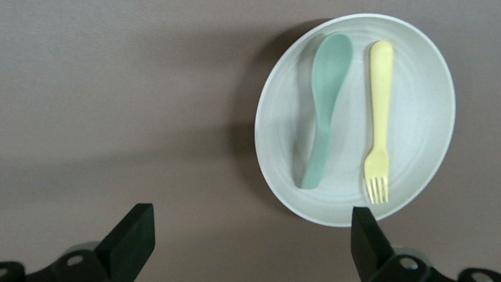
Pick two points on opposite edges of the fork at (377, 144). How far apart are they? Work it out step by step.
Real span ≈ 16.1 cm
Endpoints: (375, 202), (381, 41)
Span in the image = √((381 − 375)² + (202 − 41)²) = 161 px
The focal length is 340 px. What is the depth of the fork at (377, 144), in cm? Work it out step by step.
Distance = focal length × real span / span in the image = 340 × 16.1 / 161 = 34.0 cm
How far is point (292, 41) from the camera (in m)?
0.299
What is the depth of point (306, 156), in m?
0.320
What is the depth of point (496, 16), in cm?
35.0
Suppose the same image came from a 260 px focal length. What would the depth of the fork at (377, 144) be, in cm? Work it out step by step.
Distance = focal length × real span / span in the image = 260 × 16.1 / 161 = 26.0 cm
